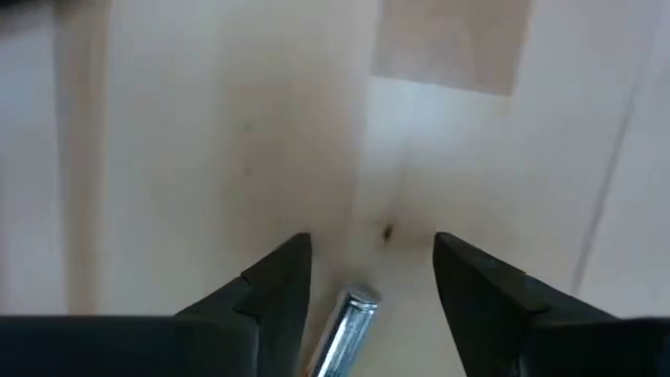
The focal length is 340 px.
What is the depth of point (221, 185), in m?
0.100
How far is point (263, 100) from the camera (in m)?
0.096
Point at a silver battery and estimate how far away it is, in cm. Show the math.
Location: (350, 319)
Edges: (326, 327), (361, 342)
Size in pixels = sqrt((361 - 326)^2 + (342 - 327)^2) = 38 px
Physical size: about 1.3 cm
Distance = focal length * physical size / size in pixels = 340 * 1.3 / 38 = 11.6 cm
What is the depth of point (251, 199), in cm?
10.2
